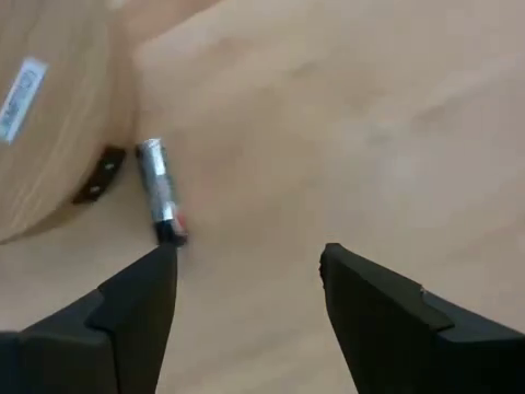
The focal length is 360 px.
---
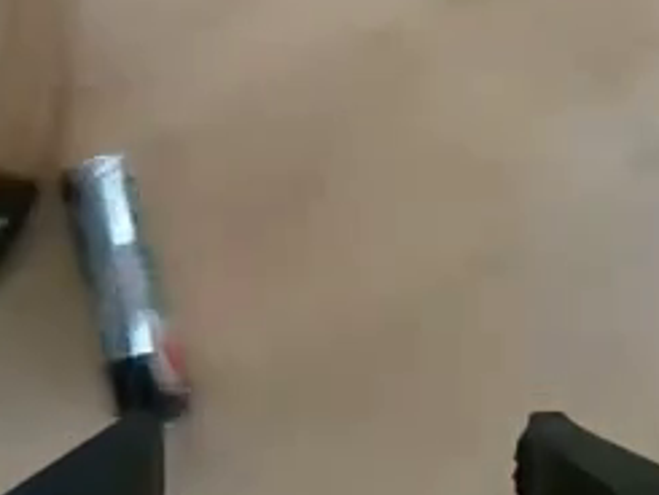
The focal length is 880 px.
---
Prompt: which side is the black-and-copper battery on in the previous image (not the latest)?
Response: Left.

